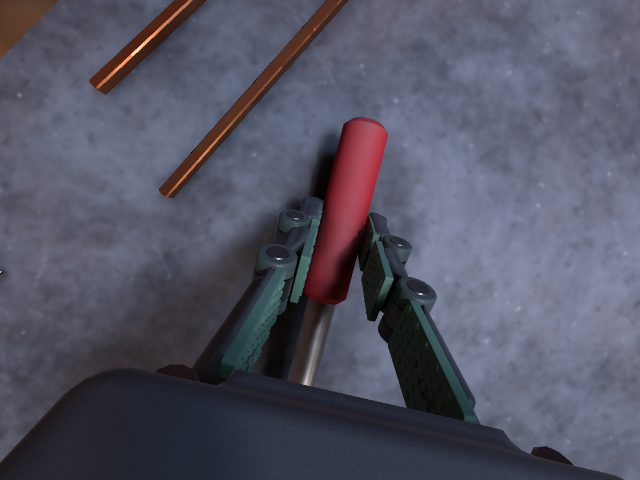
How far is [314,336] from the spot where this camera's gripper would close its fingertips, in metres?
0.060

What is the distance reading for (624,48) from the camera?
21.6cm

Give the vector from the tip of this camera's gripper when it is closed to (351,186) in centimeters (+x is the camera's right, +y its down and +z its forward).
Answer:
(0.6, -2.8, -0.4)

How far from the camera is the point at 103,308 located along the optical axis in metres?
0.207

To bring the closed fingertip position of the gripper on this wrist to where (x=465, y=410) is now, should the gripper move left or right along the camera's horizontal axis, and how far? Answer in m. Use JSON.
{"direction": "right", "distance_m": 0.024}

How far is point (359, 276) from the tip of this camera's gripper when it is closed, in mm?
55

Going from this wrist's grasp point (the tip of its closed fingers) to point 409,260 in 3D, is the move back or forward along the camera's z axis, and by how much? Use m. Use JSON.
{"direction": "forward", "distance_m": 0.045}

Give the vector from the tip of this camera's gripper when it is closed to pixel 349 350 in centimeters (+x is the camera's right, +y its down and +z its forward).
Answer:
(1.0, 8.3, 4.5)

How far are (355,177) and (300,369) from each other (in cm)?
11.6

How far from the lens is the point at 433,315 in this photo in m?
0.217

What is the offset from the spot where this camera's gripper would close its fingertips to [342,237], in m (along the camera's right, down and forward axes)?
(0.001, 0.000, -0.004)

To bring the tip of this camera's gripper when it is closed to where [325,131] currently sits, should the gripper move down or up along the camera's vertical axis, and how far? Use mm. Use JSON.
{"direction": "up", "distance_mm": 76}

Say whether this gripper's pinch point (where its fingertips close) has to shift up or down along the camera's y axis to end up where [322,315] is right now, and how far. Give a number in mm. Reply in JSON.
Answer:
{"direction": "down", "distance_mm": 46}

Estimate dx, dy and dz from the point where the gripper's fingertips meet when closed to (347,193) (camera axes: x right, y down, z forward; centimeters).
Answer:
(0.4, -2.4, -0.4)

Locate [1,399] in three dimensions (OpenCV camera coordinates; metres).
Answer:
(-0.224, 0.112, 0.207)

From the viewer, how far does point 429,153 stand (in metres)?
0.213

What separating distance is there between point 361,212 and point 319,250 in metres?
0.033

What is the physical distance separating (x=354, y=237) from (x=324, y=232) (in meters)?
0.017

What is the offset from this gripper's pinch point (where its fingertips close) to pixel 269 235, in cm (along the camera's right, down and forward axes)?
(-4.8, -0.1, 4.0)

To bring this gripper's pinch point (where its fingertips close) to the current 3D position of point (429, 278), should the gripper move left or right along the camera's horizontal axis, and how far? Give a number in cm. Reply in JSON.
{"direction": "right", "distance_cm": 6.9}
